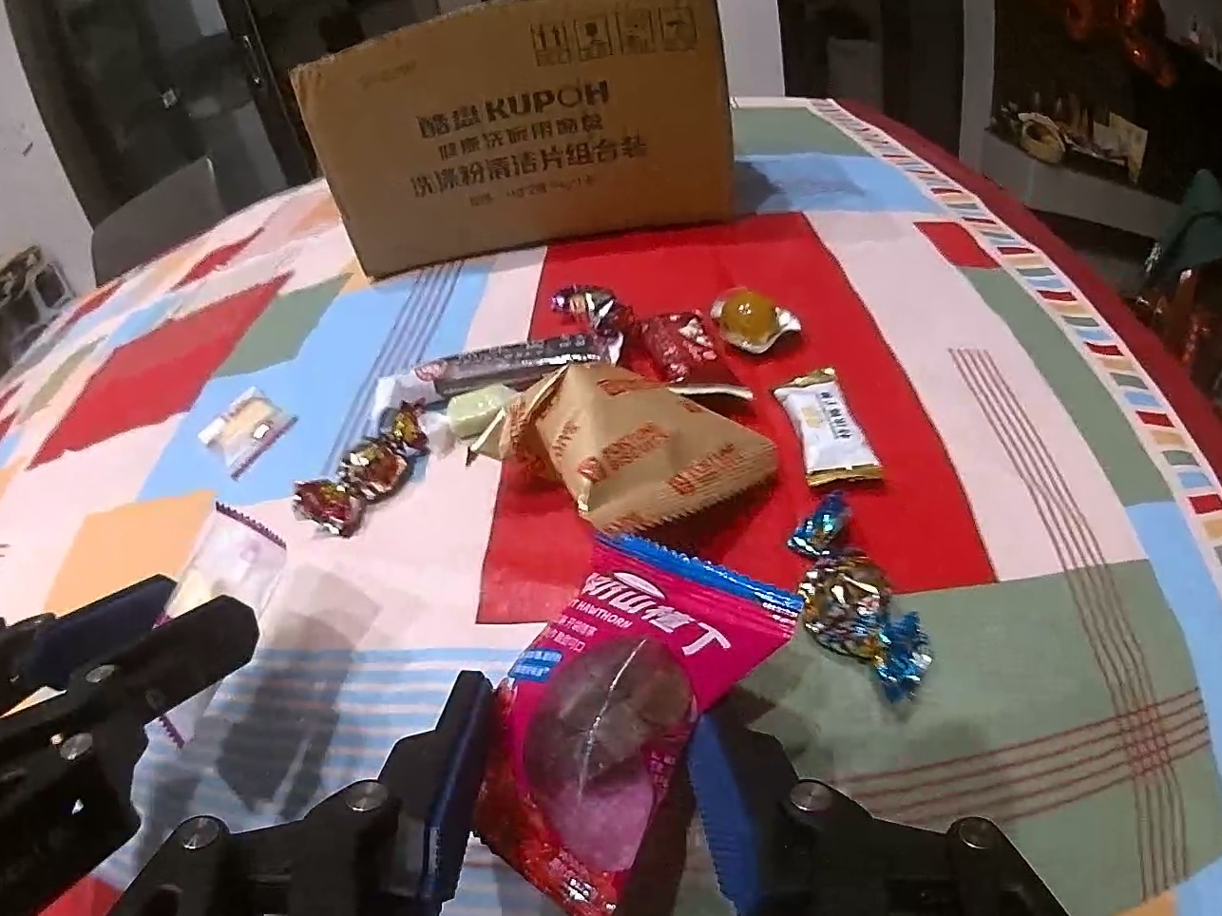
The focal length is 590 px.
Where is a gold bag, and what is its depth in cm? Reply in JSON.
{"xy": [636, 453], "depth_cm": 15.2}
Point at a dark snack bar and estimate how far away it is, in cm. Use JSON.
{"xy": [522, 368], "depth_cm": 22.1}
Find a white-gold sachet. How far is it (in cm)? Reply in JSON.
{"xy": [826, 425], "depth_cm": 18.0}
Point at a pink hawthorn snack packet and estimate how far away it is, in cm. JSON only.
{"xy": [626, 691], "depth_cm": 10.5}
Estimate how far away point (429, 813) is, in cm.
7.4
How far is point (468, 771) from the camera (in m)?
0.092
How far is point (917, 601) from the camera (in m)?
0.146
